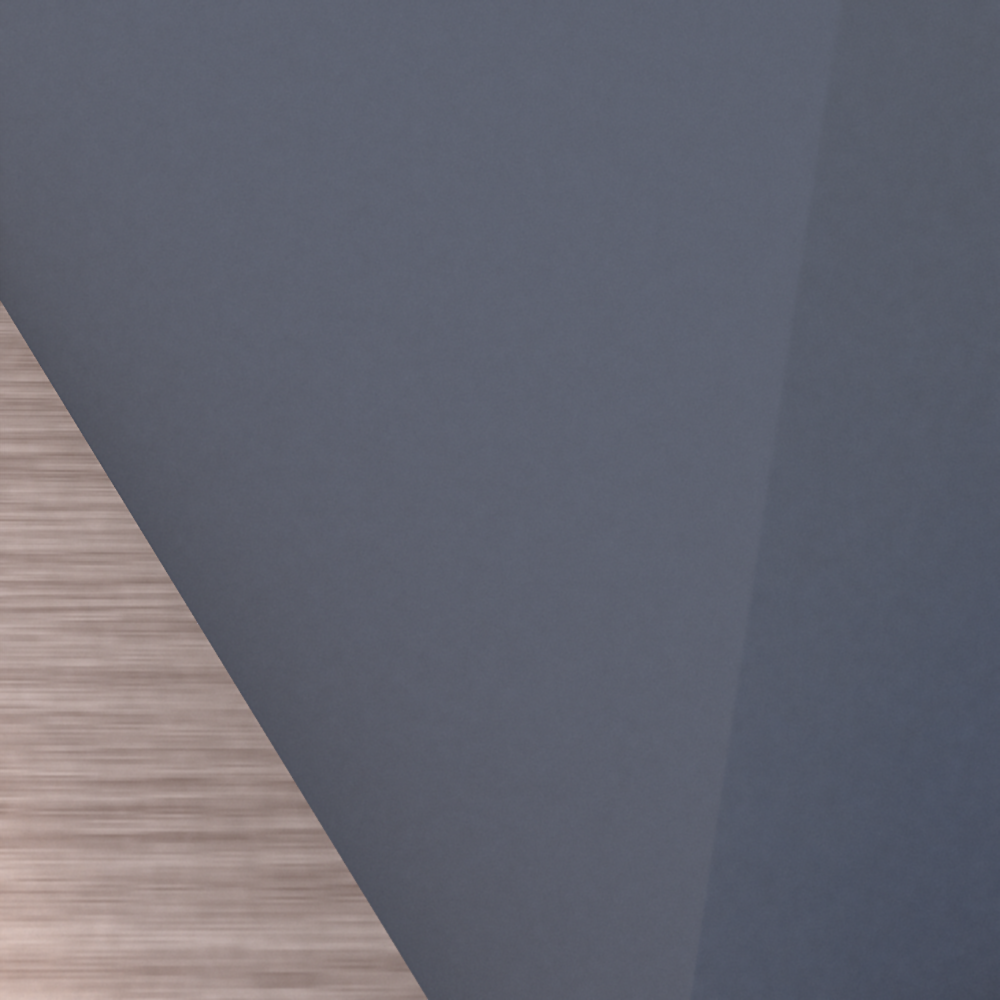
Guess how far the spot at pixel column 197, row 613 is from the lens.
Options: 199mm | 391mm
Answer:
391mm
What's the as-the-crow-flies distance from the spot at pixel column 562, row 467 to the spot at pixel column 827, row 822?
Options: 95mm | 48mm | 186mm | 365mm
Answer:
48mm
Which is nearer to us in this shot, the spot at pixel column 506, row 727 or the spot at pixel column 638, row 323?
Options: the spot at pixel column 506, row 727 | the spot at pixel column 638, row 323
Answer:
the spot at pixel column 638, row 323
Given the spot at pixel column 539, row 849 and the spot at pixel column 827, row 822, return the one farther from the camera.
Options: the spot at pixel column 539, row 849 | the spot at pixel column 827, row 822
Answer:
the spot at pixel column 539, row 849
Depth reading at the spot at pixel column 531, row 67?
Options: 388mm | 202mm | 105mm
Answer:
202mm
